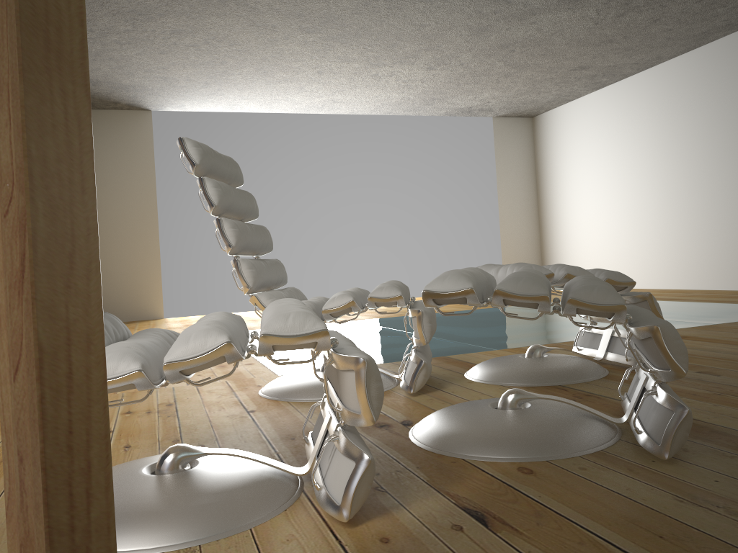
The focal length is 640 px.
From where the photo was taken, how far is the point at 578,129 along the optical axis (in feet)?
27.1

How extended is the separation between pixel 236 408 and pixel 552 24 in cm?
465

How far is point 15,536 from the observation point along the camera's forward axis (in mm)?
583

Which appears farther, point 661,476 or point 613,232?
point 613,232

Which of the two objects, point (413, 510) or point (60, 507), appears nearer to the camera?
point (60, 507)

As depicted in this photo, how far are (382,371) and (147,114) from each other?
238 inches

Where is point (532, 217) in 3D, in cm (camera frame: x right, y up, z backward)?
(235, 57, -916)

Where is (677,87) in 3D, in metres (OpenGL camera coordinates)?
(3.25, 1.79, -6.71)

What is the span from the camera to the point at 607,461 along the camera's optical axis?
4.60 ft

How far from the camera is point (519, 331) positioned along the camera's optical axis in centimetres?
393

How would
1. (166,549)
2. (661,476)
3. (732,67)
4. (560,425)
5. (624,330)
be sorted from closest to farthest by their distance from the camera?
1. (166,549)
2. (661,476)
3. (560,425)
4. (624,330)
5. (732,67)

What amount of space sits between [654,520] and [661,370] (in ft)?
1.28

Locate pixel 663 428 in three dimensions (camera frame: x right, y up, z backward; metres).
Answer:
(0.63, -0.37, -1.37)

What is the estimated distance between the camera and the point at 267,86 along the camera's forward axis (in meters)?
6.81

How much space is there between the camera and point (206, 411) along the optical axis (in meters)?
2.19

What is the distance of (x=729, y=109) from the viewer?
6137 mm

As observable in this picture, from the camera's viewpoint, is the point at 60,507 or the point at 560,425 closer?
the point at 60,507

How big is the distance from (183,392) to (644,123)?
6.35 m

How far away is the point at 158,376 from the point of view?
3.88 feet

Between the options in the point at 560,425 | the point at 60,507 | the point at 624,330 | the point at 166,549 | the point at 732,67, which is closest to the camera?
the point at 60,507

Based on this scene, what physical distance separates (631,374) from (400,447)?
1.17 meters

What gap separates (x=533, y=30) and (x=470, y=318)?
2.65 m

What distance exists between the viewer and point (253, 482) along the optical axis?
4.20ft
